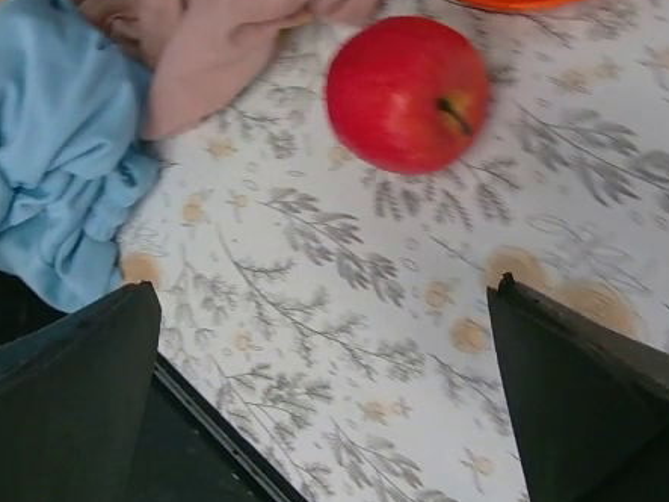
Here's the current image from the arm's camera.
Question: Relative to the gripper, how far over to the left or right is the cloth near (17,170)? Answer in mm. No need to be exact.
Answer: left 187

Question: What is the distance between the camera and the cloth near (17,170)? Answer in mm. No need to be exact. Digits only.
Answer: 353

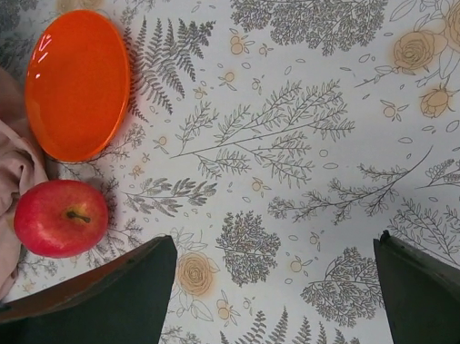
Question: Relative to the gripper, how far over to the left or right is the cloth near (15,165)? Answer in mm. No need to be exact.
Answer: left 264

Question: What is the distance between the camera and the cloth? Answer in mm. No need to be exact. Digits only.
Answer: 355

